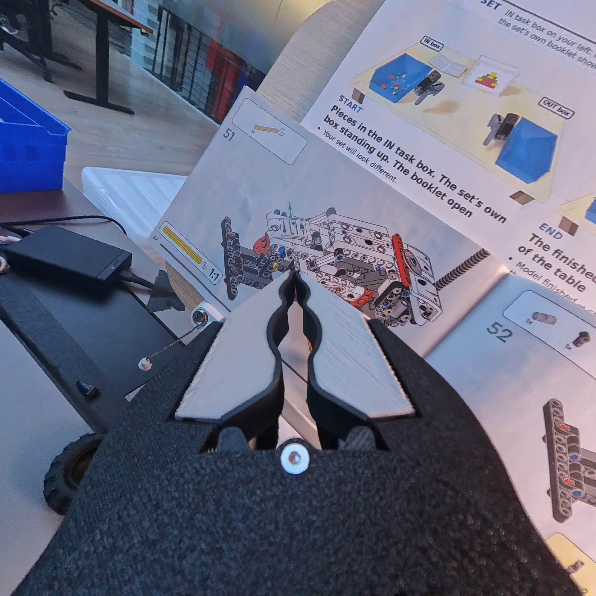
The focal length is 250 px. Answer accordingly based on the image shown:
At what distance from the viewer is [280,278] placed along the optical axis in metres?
0.124

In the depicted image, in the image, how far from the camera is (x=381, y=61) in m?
0.145

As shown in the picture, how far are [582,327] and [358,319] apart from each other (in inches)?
4.22

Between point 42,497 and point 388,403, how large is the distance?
0.273 m

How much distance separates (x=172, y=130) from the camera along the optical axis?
2.901 metres

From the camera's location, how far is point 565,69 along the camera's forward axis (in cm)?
12.5

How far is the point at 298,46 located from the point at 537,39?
0.130 metres

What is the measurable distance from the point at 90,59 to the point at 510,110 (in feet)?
16.887

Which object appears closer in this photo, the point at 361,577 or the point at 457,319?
the point at 361,577

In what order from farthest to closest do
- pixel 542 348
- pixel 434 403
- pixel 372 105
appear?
1. pixel 372 105
2. pixel 542 348
3. pixel 434 403

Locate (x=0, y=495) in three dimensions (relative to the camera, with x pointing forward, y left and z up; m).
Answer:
(0.178, 0.212, -0.141)

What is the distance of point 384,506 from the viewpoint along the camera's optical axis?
1.78 inches

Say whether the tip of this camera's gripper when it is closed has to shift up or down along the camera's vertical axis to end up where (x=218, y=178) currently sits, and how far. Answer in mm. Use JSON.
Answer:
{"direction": "up", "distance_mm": 68}

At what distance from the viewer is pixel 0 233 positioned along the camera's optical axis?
1.029ft

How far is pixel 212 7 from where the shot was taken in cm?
345.4

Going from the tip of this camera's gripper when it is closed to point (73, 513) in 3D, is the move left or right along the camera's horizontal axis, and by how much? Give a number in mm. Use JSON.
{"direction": "left", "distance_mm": 42}

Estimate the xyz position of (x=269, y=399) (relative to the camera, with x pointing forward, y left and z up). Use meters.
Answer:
(0.069, 0.008, -0.028)

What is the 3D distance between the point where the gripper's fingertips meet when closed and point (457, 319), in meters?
0.091

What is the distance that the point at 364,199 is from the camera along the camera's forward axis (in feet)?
0.475

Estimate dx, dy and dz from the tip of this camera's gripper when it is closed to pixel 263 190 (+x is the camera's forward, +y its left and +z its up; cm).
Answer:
(0.9, 2.3, 5.5)

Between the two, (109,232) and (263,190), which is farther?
(109,232)

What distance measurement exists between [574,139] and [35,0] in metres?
3.970

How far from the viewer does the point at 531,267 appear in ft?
0.413

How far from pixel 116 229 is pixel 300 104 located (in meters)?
0.397

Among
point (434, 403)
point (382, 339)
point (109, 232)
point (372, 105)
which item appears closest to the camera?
point (434, 403)

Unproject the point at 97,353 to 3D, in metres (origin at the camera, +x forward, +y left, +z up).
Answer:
(0.271, 0.218, -0.060)
